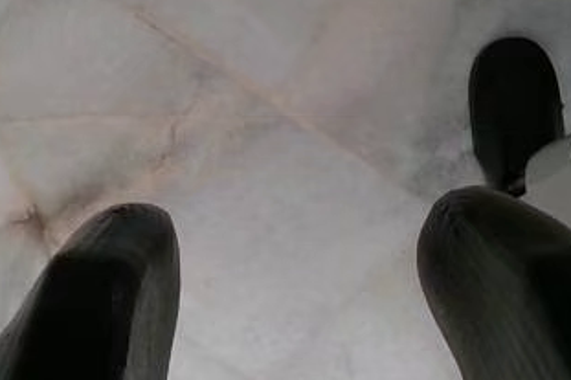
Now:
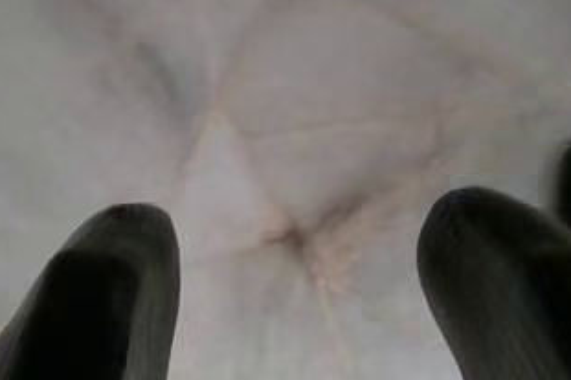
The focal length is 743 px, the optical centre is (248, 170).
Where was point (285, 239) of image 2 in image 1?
[28, 221]
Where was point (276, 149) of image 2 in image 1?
[24, 135]
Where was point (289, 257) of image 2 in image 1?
[30, 239]
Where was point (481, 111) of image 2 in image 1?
[212, 117]
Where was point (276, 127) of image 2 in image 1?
[25, 114]
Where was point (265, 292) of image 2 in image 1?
[8, 269]
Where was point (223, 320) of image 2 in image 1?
out of view
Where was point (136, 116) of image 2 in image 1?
out of view
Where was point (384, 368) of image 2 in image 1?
hidden
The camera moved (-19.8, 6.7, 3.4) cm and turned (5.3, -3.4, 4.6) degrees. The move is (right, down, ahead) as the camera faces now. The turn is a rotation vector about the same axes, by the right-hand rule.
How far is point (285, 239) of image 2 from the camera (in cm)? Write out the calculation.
Same point in image 1: (28, 221)
Lens distortion: small
Corrected for the turn = (28, 221) rotated by (-5.3, 3.4, -4.6) degrees = (80, 305)
Parallax in x = 80 - 285 = -205 px
Pixels from centre = 80 - 248 = -168 px
Depth = (focal length · move right - pixels from centre · move ahead) / parallax = (743 · (-19.8) - (-168) · 3.4) / (-205) = (-14711.4 - (-571.2)) / (-205) = -14140.2 / (-205) = 69.0 cm
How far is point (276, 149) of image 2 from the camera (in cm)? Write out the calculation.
Same point in image 1: (24, 135)
Lens distortion: small
Corrected for the turn = (24, 135) rotated by (-5.3, 3.4, -4.6) degrees = (72, 220)
Parallax in x = 72 - 276 = -204 px
Pixels from centre = 72 - 248 = -176 px
Depth = (focal length · move right - pixels from centre · move ahead) / parallax = (743 · (-19.8) - (-176) · 3.4) / (-204) = (-14711.4 - (-598.4)) / (-204) = -14113 / (-204) = 69.2 cm
